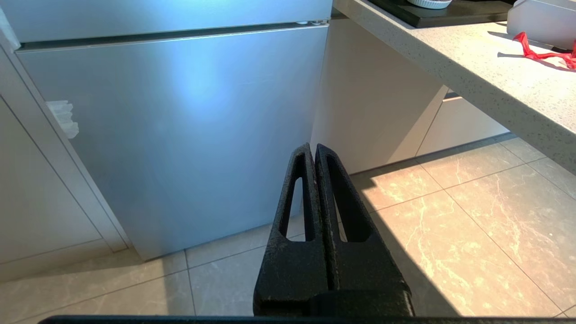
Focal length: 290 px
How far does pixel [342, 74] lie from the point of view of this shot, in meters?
Pixel [342, 74] sits about 0.884m away.
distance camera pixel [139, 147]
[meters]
Its depth is about 0.717m.
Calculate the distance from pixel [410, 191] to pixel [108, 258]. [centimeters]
approx 127.0cm
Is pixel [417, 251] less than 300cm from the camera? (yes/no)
Yes
